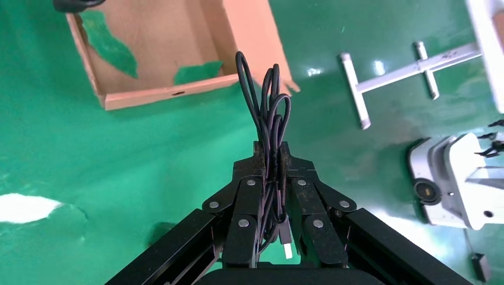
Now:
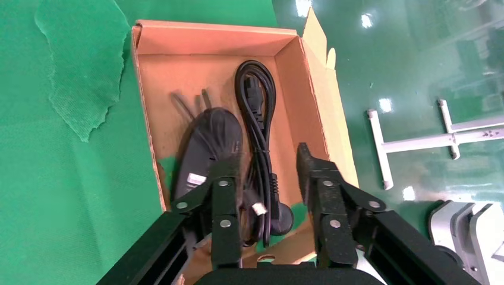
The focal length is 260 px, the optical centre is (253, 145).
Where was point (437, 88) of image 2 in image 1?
[414, 30]
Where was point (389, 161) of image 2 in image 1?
[365, 101]
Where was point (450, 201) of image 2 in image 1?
[429, 138]
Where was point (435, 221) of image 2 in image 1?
[414, 156]
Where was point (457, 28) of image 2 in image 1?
out of view
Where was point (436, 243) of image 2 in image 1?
[416, 176]
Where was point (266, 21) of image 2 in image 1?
out of view
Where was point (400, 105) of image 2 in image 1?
[376, 49]
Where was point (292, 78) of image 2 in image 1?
out of view
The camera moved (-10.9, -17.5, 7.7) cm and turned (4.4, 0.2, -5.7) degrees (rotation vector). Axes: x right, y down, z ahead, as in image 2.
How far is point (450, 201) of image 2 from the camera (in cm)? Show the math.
In image 1: (429, 138)
Lens distortion: small
With the camera's turn undone = (429, 138) rotated by (-4.4, -0.2, 5.7) degrees = (427, 175)
Disparity in y = 175 - 201 = -26 px
Pixels from centre = 175 - 145 = 30 px
Depth = (focal length * move down - pixels from centre * move ahead) / disparity = (260 * (-17.5) - 30 * 7.7) / (-26) = (-4550 - 231) / (-26) = -4781 / (-26) = 183.9 cm
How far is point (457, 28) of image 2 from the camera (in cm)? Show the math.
In image 1: out of view, so can't triangulate
Depth by eye ~ 235.1 cm
